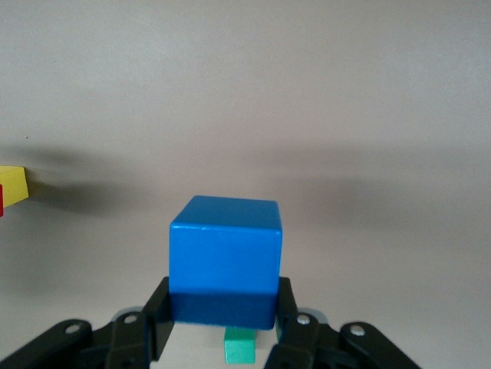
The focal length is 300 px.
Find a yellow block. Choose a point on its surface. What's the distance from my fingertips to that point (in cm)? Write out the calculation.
Where the fingertips would meet: at (227, 294), depth ≈ 16.4 cm
Yellow block: at (12, 176), depth ≈ 43.0 cm
Ahead = object depth − fingertip depth = 43.0 − 16.4 = 26.6 cm
Right of the fingertips ≈ -33.3 cm
Down from the fingertips ≈ -7.3 cm
Total distance = √(ahead² + right² + down²) = √(26.6² + (-33.3)² + (-7.3)²) = 43.2 cm
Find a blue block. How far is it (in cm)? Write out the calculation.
Location: (225, 238)
Opposite edges: (170, 258), (279, 266)
Apparent size = √((279 − 170)² + (266 − 258)²) = 109 px
Real size ≈ 5.0 cm
Depth = focal length × real size / apparent size = 300 × 5.0 / 109 = 13.8 cm
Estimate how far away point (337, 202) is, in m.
0.452
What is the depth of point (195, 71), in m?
0.405
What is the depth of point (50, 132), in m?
0.435
